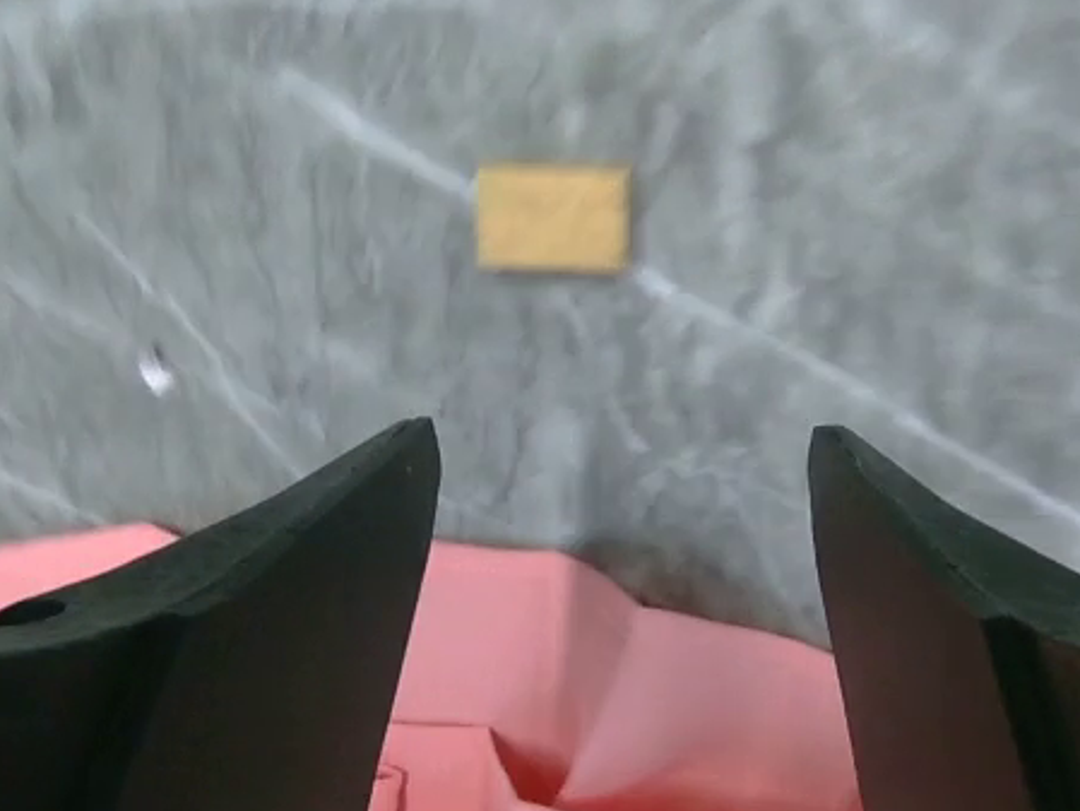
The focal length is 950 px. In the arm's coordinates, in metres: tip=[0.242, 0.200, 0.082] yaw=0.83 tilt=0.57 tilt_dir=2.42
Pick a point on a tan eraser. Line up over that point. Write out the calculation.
Tan eraser: at (552, 217)
Going straight down, the gripper lands at: (637, 310)
Gap right in the picture ≈ -0.018 m
Gap up in the picture ≈ 0.023 m
Picture right, in the arm's axes = (cos(yaw), sin(yaw)) = (cos(0.83), sin(0.83)) = (0.675, 0.738)
Picture up, in the arm's axes = (-sin(yaw), cos(yaw)) = (-0.738, 0.675)
Move = gap right × picture right + gap up × picture up = -0.018 × (0.675, 0.738) + 0.023 × (-0.738, 0.675) = (-0.029, 0.002) m
New position = tip + move = (0.242, 0.200) + (-0.029, 0.002) = (0.213, 0.202) m
Length of the move = √((-0.029)² + 0.002²) = 0.029 m
Lined up before the move (within 0.02 m)? 0.029 ≥ 0.02, so no
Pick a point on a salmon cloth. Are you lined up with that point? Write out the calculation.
Salmon cloth: at (585, 718)
Going straight down, the gripper lands at: (637, 310)
Gap right in the picture ≈ -0.014 m
Gap up in the picture ≈ -0.103 m
Picture right, in the arm's axes = (cos(yaw), sin(yaw)) = (cos(0.83), sin(0.83)) = (0.675, 0.738)
Picture up, in the arm's axes = (-sin(yaw), cos(yaw)) = (-0.738, 0.675)
Move = gap right × picture right + gap up × picture up = -0.014 × (0.675, 0.738) + (-0.103) × (-0.738, 0.675) = (0.067, -0.080) m
New position = tip + move = (0.242, 0.200) + (0.067, -0.080) = (0.309, 0.120) m
Length of the move = √(0.067² + (-0.080)²) = 0.104 m
Lined up (within 0.02 m)? 0.104 ≥ 0.02, so no
